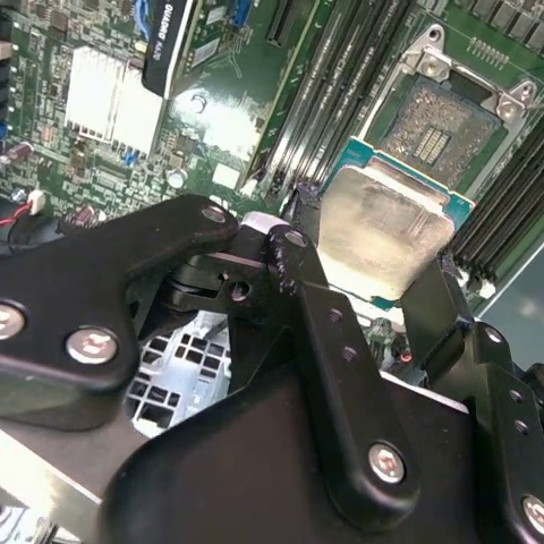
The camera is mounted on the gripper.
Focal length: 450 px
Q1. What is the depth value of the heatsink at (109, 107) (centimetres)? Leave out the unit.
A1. 22.8

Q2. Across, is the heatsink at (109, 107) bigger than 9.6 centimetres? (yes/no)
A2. no

